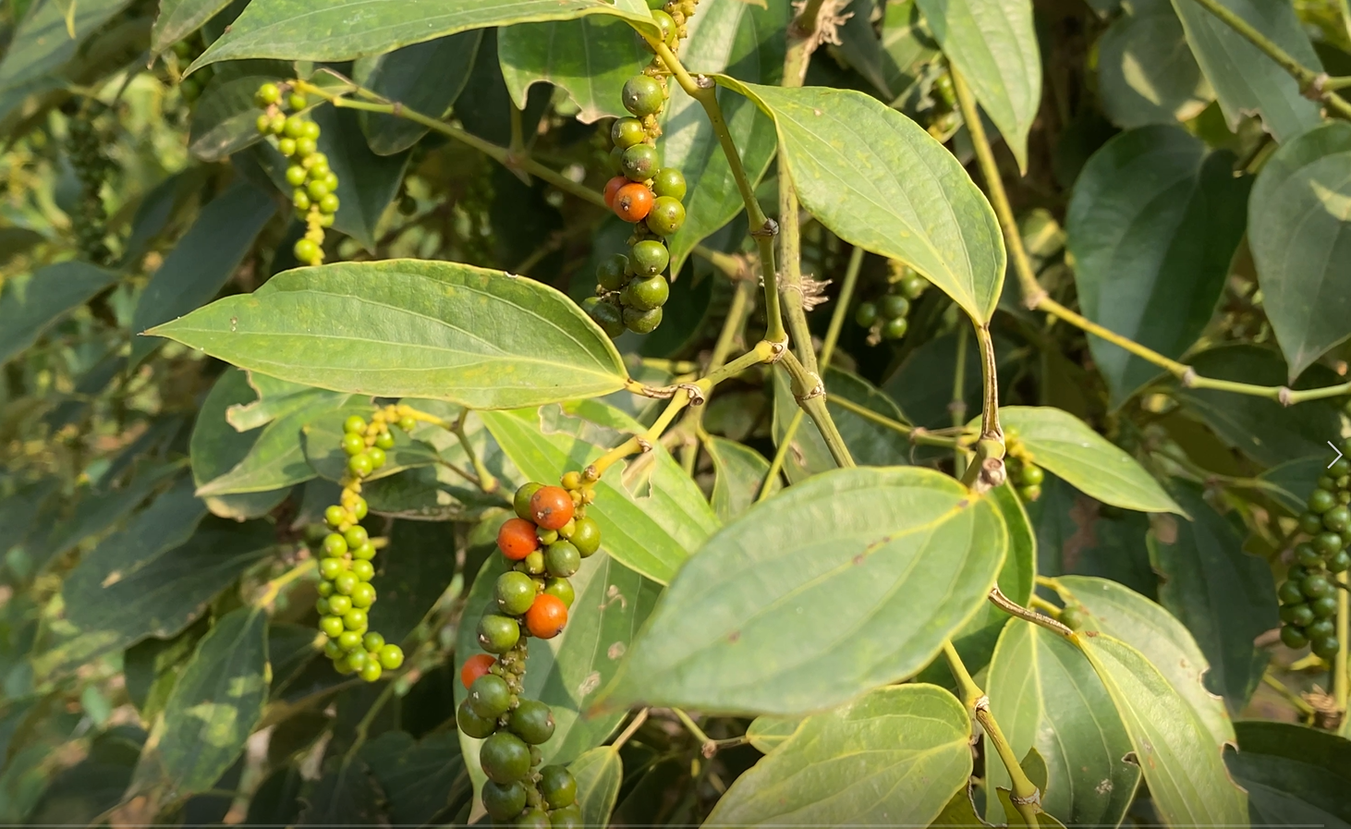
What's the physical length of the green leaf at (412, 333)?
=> About 10.9 centimeters.
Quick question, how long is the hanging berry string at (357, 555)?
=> About 8.3 centimeters.
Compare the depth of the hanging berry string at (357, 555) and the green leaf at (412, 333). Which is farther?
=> The hanging berry string.
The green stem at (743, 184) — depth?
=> About 22.9 centimeters.
